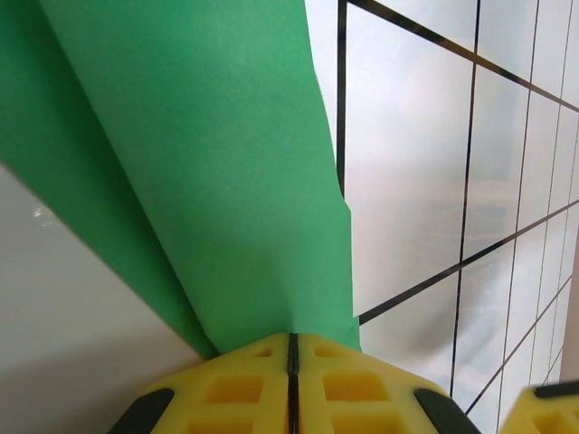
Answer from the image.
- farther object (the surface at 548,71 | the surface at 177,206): the surface at 548,71
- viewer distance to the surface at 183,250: 69 millimeters
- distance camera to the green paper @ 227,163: 73 millimeters
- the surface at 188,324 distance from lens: 76 millimeters
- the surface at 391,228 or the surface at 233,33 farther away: the surface at 391,228
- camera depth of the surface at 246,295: 81 millimeters
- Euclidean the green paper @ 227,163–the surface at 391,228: 77 millimeters
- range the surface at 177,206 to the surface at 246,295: 27 millimeters
